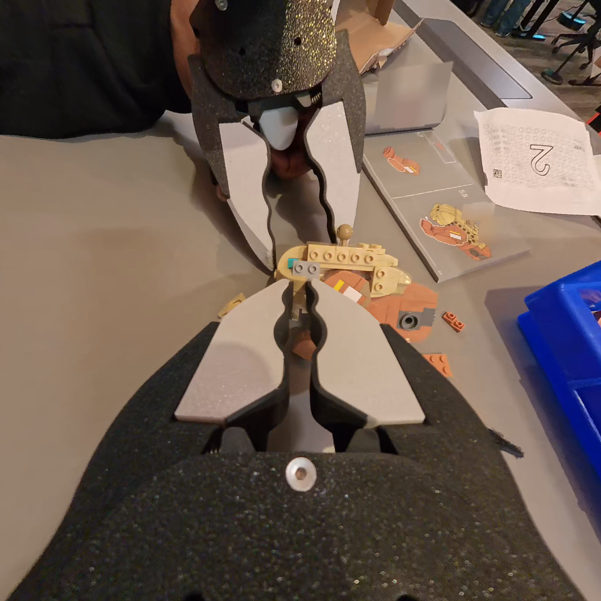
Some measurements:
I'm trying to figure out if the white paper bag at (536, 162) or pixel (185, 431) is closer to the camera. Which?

pixel (185, 431)

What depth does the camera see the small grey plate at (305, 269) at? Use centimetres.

14.5 cm

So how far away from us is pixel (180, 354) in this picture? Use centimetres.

8.1 cm

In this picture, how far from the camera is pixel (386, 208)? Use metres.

0.248 m

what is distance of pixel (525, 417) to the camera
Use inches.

7.1 in

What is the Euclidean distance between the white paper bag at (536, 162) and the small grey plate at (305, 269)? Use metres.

0.369 m

